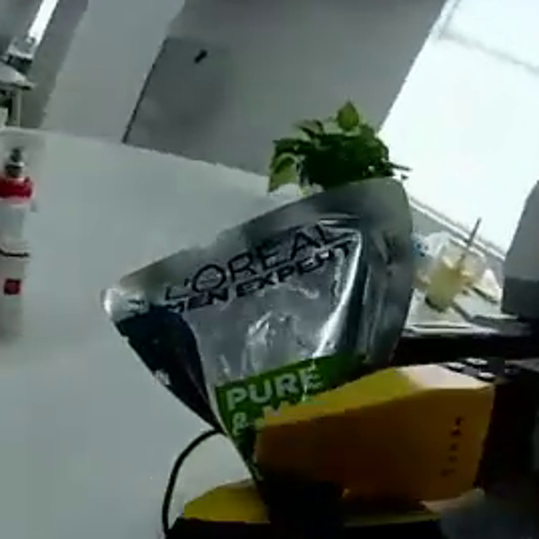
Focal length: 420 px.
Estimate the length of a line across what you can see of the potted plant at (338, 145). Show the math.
True size ≈ 31.4 cm
Edges: (272, 157), (378, 138)
Size in pixels = √((378 − 272)² + (157 − 138)²) = 108 px
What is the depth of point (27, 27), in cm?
422.2
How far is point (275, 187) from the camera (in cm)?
134.9
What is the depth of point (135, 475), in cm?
25.8
